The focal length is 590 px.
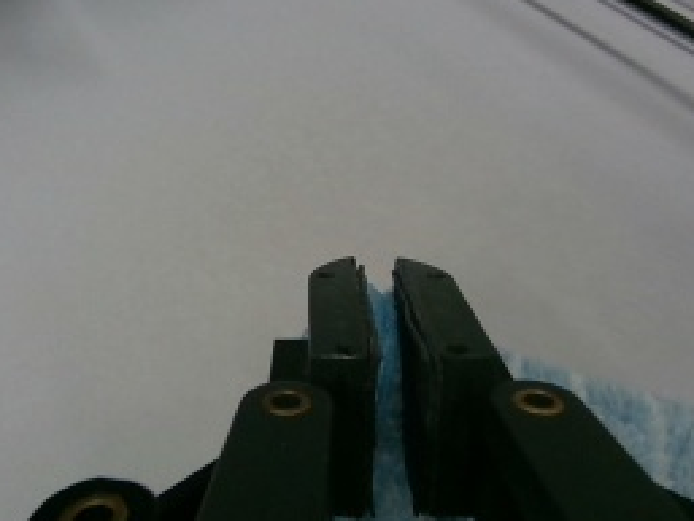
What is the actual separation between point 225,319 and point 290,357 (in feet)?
0.246

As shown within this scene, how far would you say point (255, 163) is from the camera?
0.197 m

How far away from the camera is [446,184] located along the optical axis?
0.184m

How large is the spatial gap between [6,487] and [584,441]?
0.465 feet

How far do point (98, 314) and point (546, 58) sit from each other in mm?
174

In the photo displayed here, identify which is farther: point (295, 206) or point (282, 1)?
point (282, 1)

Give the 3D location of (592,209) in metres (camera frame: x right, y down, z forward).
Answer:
(0.071, -0.015, 0.174)

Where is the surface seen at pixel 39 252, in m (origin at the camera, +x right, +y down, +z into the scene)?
(-0.099, -0.003, 0.184)

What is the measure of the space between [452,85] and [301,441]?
171 mm

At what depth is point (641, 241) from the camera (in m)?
0.166

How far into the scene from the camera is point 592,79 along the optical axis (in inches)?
8.00

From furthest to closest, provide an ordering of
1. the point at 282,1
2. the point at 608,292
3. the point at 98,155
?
the point at 282,1 → the point at 98,155 → the point at 608,292

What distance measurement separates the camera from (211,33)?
24.0 cm

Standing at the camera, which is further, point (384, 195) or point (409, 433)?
point (384, 195)

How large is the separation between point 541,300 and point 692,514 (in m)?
0.099

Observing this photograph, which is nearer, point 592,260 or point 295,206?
point 592,260

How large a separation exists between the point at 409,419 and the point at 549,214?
0.104m

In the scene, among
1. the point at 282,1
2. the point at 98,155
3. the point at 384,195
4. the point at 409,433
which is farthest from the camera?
the point at 282,1

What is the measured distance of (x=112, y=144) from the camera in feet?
0.685

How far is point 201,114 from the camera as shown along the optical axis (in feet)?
0.700

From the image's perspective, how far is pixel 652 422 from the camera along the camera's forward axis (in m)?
0.118

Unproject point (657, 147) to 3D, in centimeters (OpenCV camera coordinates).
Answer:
(9.5, -3.5, 18.4)

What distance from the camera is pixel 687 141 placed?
18.4cm
